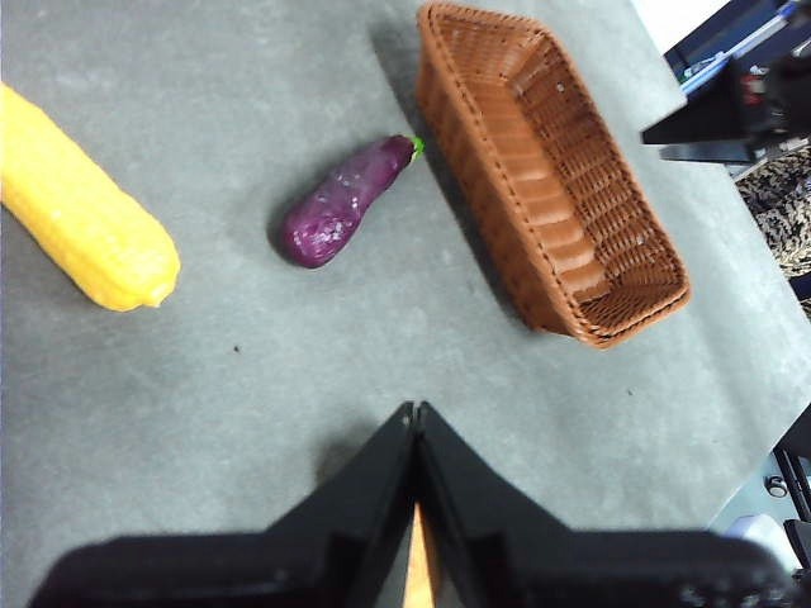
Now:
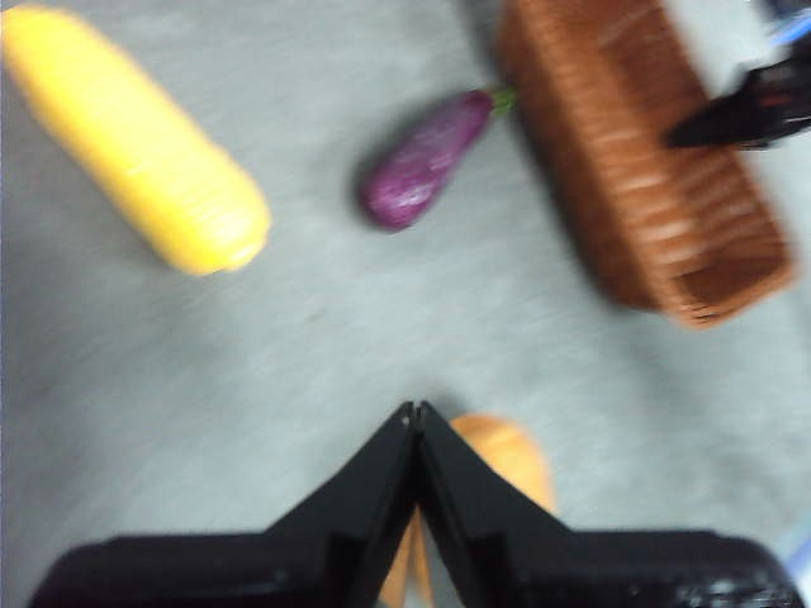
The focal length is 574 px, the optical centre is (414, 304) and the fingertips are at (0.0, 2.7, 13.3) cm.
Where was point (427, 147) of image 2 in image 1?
[347, 187]
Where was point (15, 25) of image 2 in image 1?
out of view
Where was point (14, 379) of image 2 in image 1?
out of view
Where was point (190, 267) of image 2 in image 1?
[111, 303]
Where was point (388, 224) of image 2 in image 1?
[308, 260]
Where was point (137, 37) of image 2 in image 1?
[66, 90]
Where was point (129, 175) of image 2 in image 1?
[50, 218]
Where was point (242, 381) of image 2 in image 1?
[161, 413]
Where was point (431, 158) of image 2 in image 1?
[351, 198]
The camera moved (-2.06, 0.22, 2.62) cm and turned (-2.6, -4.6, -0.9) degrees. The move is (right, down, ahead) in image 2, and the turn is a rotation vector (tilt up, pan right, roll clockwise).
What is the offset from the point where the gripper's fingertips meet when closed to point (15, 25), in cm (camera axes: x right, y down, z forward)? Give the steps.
In image 1: out of view, so can't triangulate
Depth: about 23.1 cm
Right of the camera = (x - centre x) * depth / focal length = (15 - 414) * 23.1 / 574 = -16.1 cm
Down from the camera = (y - centre y) * depth / focal length = (25 - 304) * 23.1 / 574 = -11.2 cm
From the fingertips = (right, down, depth) - fingertips = (-16.1, -11.2, 23.1) - (0.0, 2.7, 13.3) = (-16.1, -13.9, 9.8) cm
Is that point where the fingertips would close? no
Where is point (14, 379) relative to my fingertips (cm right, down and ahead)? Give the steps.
In image 1: out of view, so can't triangulate
Depth: about 21.4 cm
Right of the camera = (x - centre x) * depth / focal length = (14 - 414) * 21.4 / 574 = -14.9 cm
Down from the camera = (y - centre y) * depth / focal length = (379 - 304) * 21.4 / 574 = 2.8 cm
From the fingertips = (right, down, depth) - fingertips = (-14.9, 2.8, 21.4) - (0.0, 2.7, 13.3) = (-14.9, 0.1, 8.1) cm
Is that point where the fingertips would close? no
